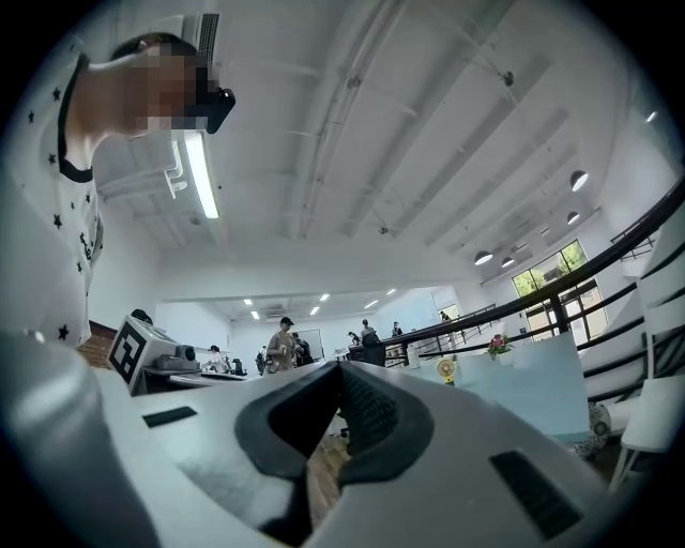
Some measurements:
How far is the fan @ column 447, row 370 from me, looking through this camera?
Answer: about 1.7ft
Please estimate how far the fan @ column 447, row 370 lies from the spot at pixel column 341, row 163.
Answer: about 9.1ft
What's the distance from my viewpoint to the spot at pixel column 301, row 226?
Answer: about 9.9ft
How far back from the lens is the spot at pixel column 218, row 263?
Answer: about 8.4ft
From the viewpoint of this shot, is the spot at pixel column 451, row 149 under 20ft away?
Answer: yep
